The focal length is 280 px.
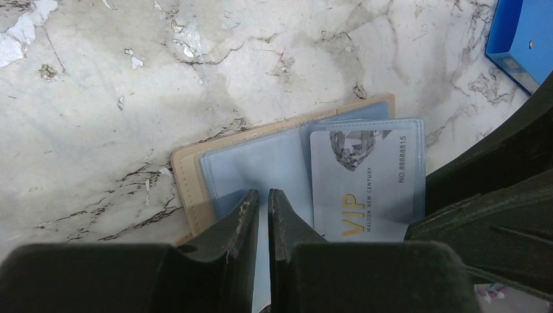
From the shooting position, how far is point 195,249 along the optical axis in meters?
0.072

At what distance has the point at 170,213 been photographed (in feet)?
0.447

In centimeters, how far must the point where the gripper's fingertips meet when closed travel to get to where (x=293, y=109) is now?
5.3

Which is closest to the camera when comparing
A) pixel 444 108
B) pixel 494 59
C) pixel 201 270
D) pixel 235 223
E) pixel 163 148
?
pixel 201 270

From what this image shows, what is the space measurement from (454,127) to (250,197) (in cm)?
22.8

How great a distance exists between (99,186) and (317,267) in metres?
0.118

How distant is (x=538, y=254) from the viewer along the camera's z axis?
0.371 feet

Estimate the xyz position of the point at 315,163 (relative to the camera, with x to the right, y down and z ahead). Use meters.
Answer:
(0.021, 0.002, 0.164)

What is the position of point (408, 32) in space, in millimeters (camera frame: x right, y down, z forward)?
(96, -95, 208)

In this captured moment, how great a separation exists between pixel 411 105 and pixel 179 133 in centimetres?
18.0

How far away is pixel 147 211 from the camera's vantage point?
0.428 ft

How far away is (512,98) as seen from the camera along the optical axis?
320mm

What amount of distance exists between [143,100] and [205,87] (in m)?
0.028

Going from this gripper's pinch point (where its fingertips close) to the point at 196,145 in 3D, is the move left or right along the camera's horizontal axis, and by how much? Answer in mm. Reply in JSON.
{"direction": "left", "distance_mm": 33}

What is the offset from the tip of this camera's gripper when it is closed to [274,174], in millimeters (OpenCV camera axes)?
(5, -11, 10)

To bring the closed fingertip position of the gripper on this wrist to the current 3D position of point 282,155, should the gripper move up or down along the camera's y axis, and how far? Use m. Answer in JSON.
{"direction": "up", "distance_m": 0.021}

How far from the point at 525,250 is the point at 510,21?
0.246m

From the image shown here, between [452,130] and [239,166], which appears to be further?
[452,130]

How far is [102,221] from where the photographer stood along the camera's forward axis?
0.121 meters

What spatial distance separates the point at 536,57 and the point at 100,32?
0.378 meters

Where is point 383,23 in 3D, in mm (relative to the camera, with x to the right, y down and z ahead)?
(72, -94, 193)

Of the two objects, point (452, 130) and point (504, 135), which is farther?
point (452, 130)

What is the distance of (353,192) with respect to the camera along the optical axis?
0.154 meters

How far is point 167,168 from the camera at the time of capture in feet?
0.435

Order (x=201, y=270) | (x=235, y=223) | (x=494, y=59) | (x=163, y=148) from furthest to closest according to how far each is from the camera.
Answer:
(x=494, y=59) > (x=163, y=148) > (x=235, y=223) > (x=201, y=270)

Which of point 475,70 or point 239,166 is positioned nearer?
point 239,166

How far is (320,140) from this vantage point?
6.25 inches
